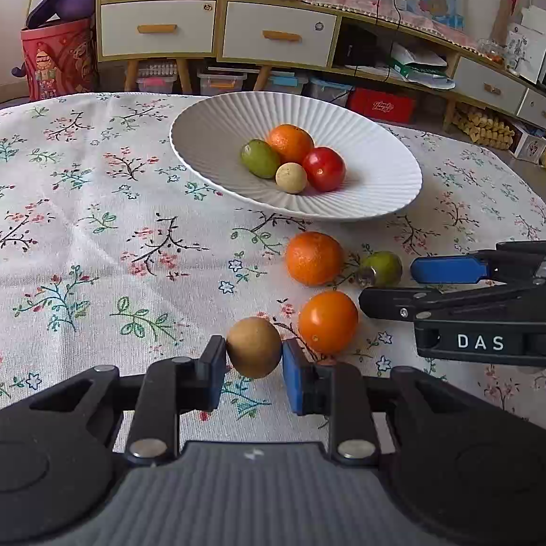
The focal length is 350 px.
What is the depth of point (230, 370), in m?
0.179
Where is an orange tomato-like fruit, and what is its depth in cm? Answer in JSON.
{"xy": [327, 322], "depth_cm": 18.1}
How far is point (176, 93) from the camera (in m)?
1.144
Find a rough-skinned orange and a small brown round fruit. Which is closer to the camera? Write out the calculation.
Rough-skinned orange: pixel (314, 258), depth ≈ 20.9 cm
Small brown round fruit: pixel (254, 347), depth ≈ 14.8 cm
Compare the depths: 14.8 < 20.9
Closer: small brown round fruit
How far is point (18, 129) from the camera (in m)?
0.304
